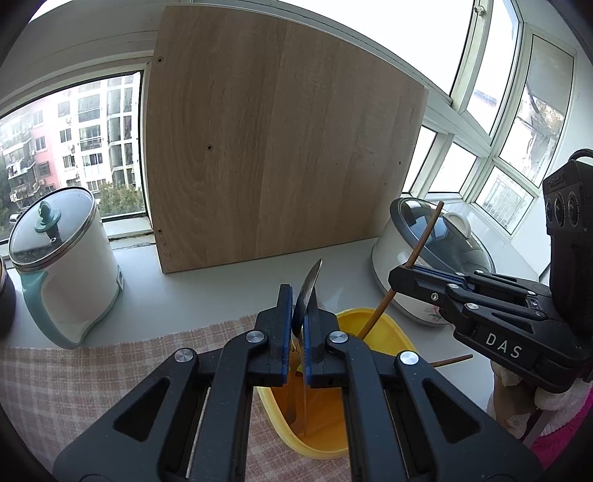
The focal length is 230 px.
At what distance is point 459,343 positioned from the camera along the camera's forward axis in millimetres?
359

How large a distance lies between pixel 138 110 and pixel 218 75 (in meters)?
0.163

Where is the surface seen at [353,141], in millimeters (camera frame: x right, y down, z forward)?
(101, -169, 382)

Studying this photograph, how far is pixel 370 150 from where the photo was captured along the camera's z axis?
414mm

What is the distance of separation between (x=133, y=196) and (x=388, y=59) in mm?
648

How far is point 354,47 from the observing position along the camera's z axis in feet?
0.907

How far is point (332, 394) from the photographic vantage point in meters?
0.251

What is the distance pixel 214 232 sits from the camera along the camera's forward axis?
1.142ft

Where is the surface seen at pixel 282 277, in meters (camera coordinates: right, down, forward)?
(-0.028, 0.077, 0.405)

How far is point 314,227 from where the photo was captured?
451 mm

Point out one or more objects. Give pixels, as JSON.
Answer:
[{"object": "checked beige cloth", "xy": [111, 371]}]

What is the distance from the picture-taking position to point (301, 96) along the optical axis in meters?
0.294

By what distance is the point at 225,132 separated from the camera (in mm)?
275

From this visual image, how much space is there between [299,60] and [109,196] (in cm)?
41.9

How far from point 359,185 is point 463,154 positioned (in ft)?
3.172

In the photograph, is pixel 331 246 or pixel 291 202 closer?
pixel 291 202

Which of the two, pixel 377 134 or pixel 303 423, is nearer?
pixel 303 423

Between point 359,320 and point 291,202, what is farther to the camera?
point 291,202
